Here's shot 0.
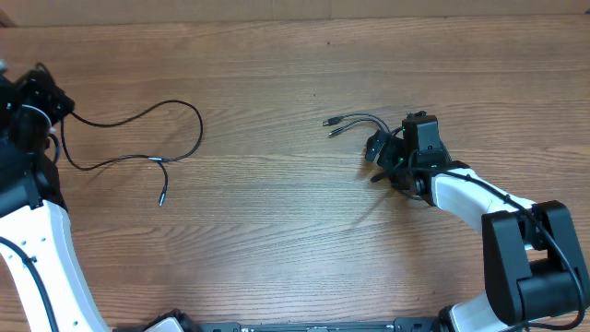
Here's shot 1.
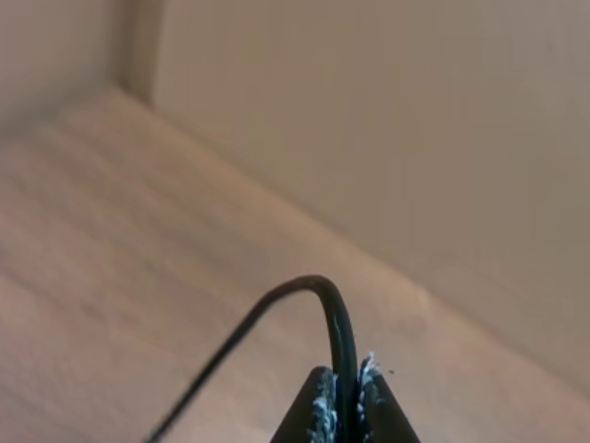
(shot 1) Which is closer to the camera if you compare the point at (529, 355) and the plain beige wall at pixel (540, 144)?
The plain beige wall at pixel (540, 144)

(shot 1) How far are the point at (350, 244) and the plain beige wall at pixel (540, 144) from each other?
~26.2 centimeters

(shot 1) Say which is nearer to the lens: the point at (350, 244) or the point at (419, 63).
The point at (419, 63)

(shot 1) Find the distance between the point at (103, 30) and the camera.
~56.5 centimeters

